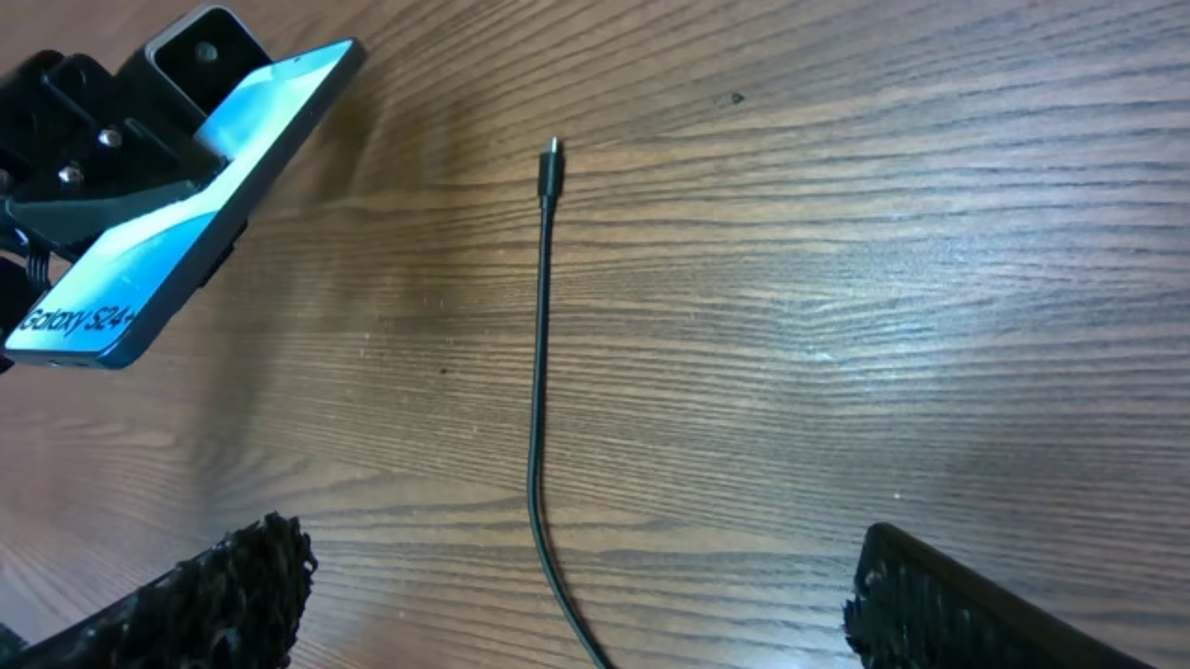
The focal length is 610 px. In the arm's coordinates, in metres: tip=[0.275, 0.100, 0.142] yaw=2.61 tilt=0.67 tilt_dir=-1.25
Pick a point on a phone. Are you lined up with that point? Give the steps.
Phone: at (101, 314)
Spot straight below the gripper: (798, 422)
Offset right in the picture: about -0.180 m
Offset up in the picture: about 0.038 m
Picture right, in the arm's axes = (cos(yaw), sin(yaw)) = (cos(2.61), sin(2.61)) = (-0.862, 0.507)
Picture up, in the arm's axes = (-sin(yaw), cos(yaw)) = (-0.507, -0.862)
Move = offset right * picture right + offset up * picture up = -0.180 * (-0.862, 0.507) + 0.038 * (-0.507, -0.862) = (0.136, -0.124) m
Goal = tip + move = (0.275, 0.100) + (0.136, -0.124) = (0.411, -0.024) m
Distance to move = sqrt(0.136^2 + (-0.124)^2) = 0.184 m
Lined up (within 0.02 m)? 0.184 >= 0.02, so no
